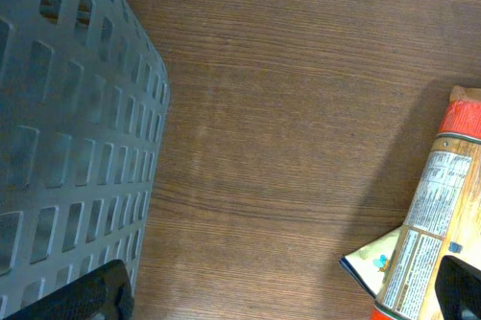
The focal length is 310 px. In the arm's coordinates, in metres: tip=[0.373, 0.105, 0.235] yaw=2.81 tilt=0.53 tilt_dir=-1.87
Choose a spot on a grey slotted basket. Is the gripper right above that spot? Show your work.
Grey slotted basket: at (74, 83)
Where the gripper would land: (287, 212)
Offset right in the picture: about -0.121 m
Offset up in the picture: about 0.085 m
Picture right, in the arm's axes = (cos(yaw), sin(yaw)) = (cos(2.81), sin(2.81)) = (-0.946, 0.326)
Picture up, in the arm's axes = (-sin(yaw), cos(yaw)) = (-0.326, -0.946)
Move = offset right * picture right + offset up * picture up = -0.121 * (-0.946, 0.326) + 0.085 * (-0.326, -0.946) = (0.087, -0.120) m
Goal = tip + move = (0.373, 0.105) + (0.087, -0.120) = (0.460, -0.015) m
Length of the move = sqrt(0.087^2 + (-0.120)^2) = 0.148 m
Lined up (within 0.02 m)? 0.148 >= 0.02, so no
